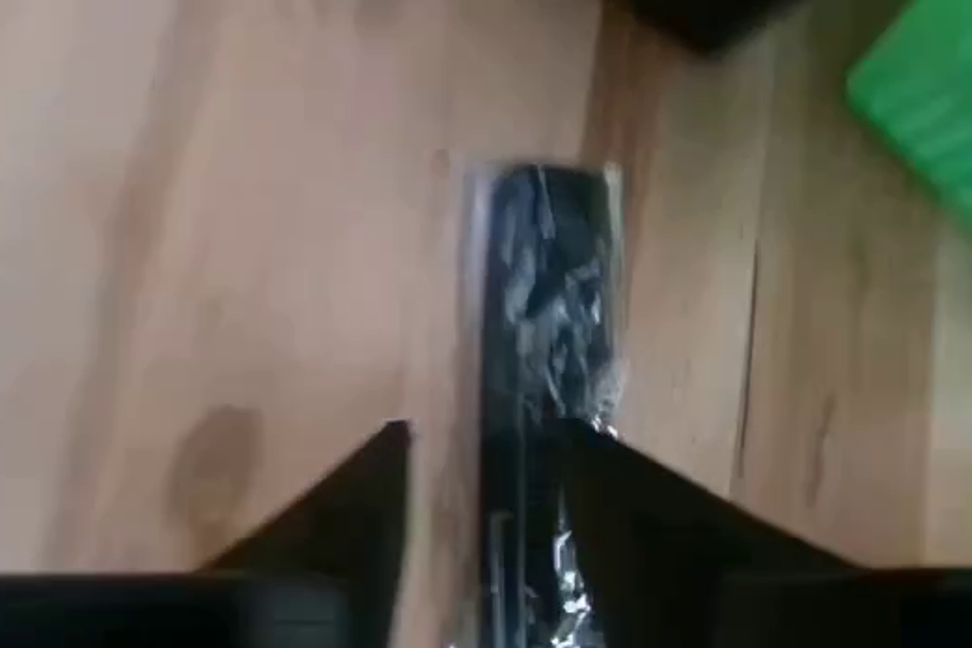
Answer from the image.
Is the closest approach of the TCP's axis to the green basket at pixel (935, 81) within 50mm? no
In gripper-forward terms, how far away is the green basket at pixel (935, 81) from the tips? In mm, please. Tell me briefly. About 35mm along the axis.
